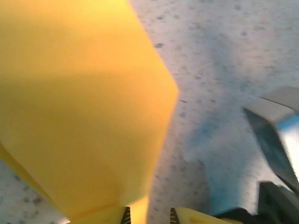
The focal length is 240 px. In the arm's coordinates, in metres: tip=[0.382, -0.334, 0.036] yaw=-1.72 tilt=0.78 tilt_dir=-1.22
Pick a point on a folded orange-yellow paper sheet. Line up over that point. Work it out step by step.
Folded orange-yellow paper sheet: pixel (62, 93)
Where the gripper would land: (115, 198)
Gap right in the picture ~ -0.029 m
Gap up in the picture ~ 0.048 m
Picture right, in the arm's axes = (cos(yaw), sin(yaw)) = (cos(-1.72), sin(-1.72)) = (-0.149, -0.989)
Picture up, in the arm's axes = (-sin(yaw), cos(yaw)) = (0.989, -0.149)
Move = gap right * picture right + gap up * picture up = -0.029 * (-0.149, -0.989) + 0.048 * (0.989, -0.149) = (0.052, 0.022) m
Goal = tip + move = (0.382, -0.334) + (0.052, 0.022) = (0.434, -0.312) m
Distance to move = sqrt(0.052**2 + 0.022**2) = 0.056 m
Already lined up (within 0.02 m)? 0.056 >= 0.02, so no
